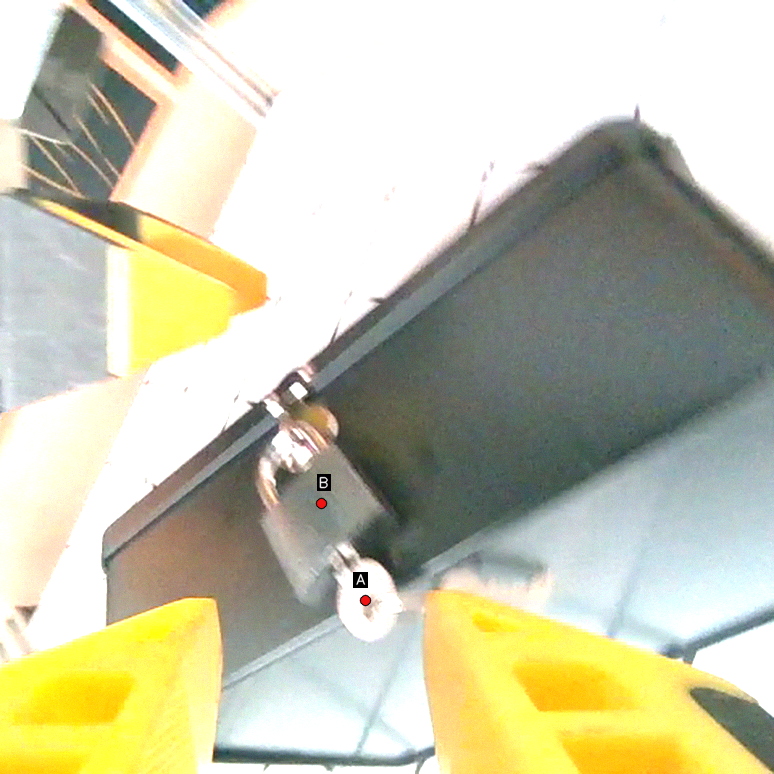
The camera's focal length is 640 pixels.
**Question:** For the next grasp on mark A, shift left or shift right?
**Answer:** right

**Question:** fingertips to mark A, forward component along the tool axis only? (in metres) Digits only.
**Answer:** 0.041

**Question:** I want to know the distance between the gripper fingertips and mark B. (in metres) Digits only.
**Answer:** 0.070

